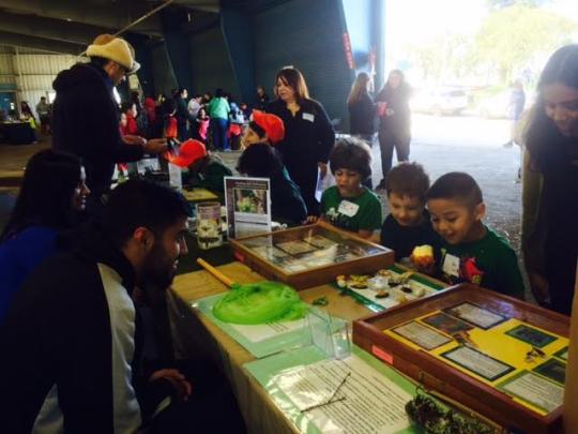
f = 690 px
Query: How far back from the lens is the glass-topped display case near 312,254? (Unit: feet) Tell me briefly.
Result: Roughly 8.2 feet.
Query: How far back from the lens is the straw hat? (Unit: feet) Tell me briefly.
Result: Roughly 11.1 feet.
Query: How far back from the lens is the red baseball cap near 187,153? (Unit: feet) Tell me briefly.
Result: Roughly 13.7 feet.
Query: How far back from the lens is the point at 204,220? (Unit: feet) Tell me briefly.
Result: Roughly 9.3 feet.
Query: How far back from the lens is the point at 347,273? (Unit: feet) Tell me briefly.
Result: Roughly 7.7 feet.
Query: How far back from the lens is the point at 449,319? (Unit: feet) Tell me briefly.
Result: Roughly 6.3 feet.
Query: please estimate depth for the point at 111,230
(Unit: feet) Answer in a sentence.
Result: The camera is 6.5 feet from the point at 111,230.
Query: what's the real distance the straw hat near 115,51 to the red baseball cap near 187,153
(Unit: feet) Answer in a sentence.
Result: They're about 3.0 feet apart.
